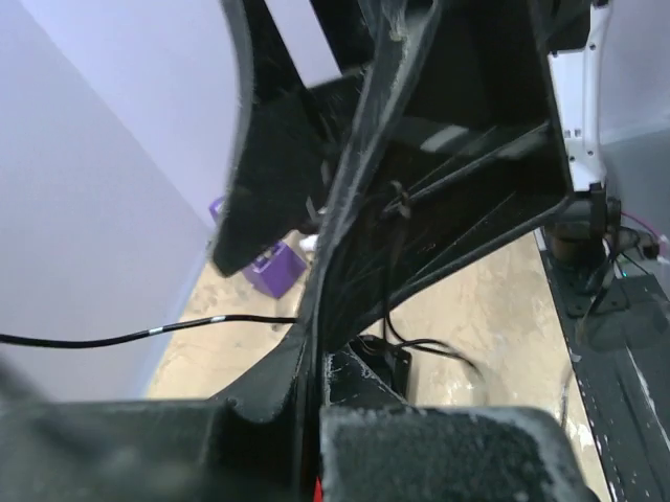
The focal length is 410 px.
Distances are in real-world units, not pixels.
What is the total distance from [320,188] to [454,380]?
16.87 inches

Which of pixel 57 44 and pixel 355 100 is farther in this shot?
pixel 57 44

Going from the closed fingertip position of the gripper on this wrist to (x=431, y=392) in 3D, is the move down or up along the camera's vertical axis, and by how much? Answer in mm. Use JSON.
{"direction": "down", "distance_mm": 159}

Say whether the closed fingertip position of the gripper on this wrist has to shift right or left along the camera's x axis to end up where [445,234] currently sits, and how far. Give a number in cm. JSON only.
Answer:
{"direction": "right", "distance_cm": 3.7}

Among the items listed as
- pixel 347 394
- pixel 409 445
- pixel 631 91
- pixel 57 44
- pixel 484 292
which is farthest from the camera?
pixel 57 44

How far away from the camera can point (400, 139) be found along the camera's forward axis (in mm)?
97

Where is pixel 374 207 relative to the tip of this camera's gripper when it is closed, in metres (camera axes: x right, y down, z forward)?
(0.016, -0.036, -0.049)

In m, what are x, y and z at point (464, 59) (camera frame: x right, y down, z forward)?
(0.031, -0.049, 0.101)

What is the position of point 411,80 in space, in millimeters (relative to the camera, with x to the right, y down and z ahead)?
(15, -38, 88)

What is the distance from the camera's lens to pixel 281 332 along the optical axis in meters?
0.721

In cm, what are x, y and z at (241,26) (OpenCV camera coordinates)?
(-4.0, -9.1, 16.2)

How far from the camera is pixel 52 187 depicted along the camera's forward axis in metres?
0.703

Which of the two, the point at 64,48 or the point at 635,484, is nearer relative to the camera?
the point at 635,484

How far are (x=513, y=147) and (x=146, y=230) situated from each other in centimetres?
89.5

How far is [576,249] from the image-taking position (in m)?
0.542

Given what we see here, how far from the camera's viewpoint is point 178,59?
75.1 centimetres

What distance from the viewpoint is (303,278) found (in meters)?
0.794

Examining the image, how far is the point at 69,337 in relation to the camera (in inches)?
26.70

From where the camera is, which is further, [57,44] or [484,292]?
[57,44]

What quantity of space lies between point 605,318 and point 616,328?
0.70 inches

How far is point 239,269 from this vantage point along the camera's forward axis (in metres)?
0.177

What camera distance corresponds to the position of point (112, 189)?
2.663 feet

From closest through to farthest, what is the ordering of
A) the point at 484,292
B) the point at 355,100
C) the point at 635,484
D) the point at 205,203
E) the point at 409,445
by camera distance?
the point at 409,445 → the point at 355,100 → the point at 635,484 → the point at 484,292 → the point at 205,203

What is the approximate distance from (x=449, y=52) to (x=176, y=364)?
0.793 metres

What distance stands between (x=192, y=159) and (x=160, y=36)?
259mm

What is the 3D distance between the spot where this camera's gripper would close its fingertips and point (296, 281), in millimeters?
650

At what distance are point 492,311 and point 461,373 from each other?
0.107 meters
